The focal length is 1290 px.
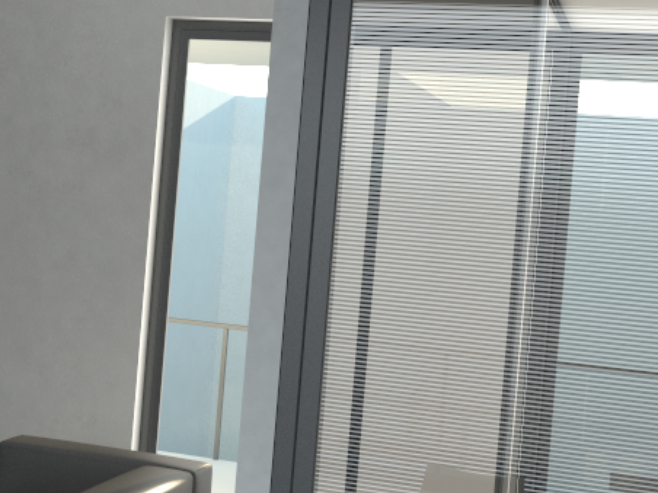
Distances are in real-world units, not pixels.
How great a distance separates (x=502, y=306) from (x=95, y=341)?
17.3 feet

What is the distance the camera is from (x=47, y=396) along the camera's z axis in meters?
6.83

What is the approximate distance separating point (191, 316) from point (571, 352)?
5.16 meters

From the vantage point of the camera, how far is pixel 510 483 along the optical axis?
1703 millimetres

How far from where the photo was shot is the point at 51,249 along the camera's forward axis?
6.82 metres

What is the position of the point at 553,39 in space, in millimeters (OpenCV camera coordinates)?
(288, -266, 1685)

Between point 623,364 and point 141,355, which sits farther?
point 141,355

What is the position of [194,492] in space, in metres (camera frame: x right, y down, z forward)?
(-0.55, 1.00, 5.24)

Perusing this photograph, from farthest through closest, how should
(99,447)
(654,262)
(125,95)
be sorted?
(125,95) > (99,447) > (654,262)

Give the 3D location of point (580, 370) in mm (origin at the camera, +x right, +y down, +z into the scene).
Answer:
(317, 157, 1681)

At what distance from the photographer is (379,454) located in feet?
5.73

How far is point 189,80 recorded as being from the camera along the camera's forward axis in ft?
22.1

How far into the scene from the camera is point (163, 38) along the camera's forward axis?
665 cm

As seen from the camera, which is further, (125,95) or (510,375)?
(125,95)

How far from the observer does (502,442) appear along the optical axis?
170cm

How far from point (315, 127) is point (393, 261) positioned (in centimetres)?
21

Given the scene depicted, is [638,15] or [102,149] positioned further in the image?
[102,149]

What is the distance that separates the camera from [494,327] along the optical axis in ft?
5.60

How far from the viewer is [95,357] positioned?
6.76m

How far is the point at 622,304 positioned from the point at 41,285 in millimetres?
5509

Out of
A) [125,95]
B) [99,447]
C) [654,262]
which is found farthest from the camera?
[125,95]

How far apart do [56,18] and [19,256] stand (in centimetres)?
130

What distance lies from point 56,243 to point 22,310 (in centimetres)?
41
